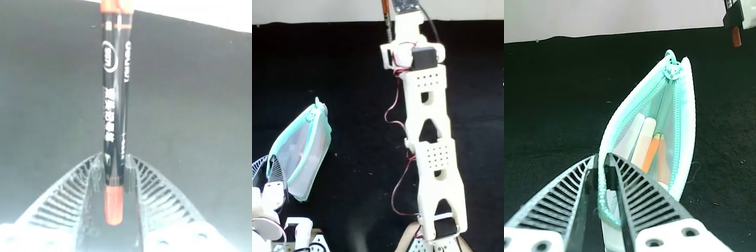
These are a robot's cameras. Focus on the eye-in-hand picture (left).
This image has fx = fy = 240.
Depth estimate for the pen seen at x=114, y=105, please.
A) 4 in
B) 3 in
A
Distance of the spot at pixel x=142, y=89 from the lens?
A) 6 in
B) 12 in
B
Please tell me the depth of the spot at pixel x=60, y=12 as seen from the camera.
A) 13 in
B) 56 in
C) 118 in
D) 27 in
A
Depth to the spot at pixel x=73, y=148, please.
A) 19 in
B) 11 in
B
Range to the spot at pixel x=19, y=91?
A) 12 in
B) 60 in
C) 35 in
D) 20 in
A
